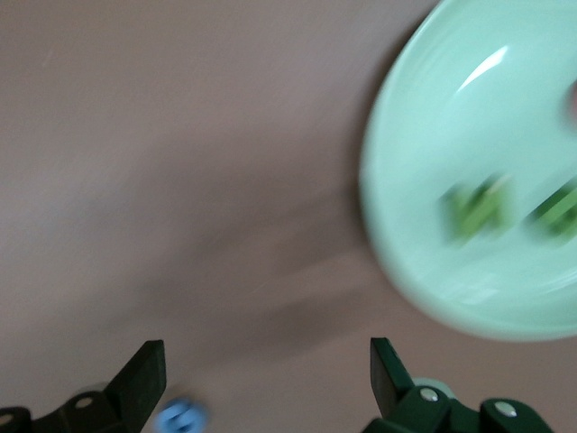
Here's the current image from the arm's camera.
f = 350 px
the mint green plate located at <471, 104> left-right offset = Right by 10.7 centimetres.
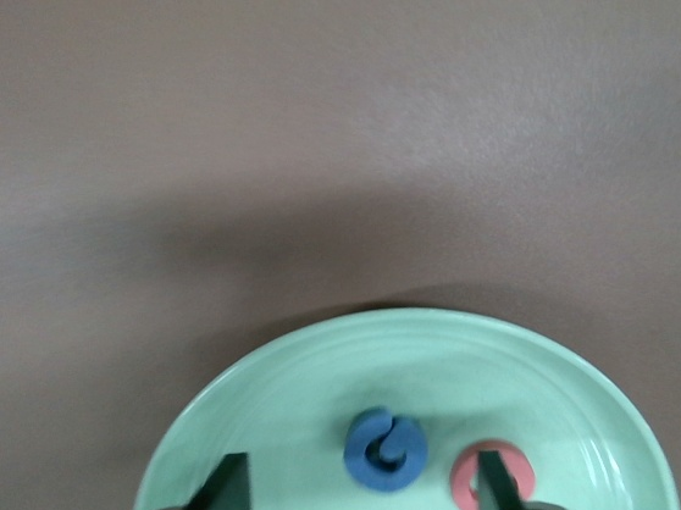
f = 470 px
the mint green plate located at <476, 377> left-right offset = Right by 4.3 centimetres.
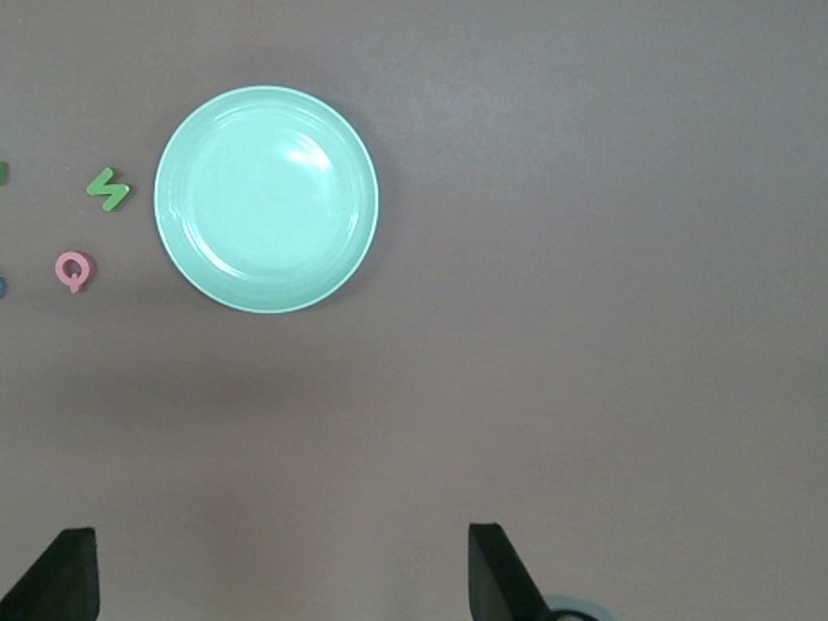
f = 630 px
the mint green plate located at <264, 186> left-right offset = Left by 4.0 centimetres.
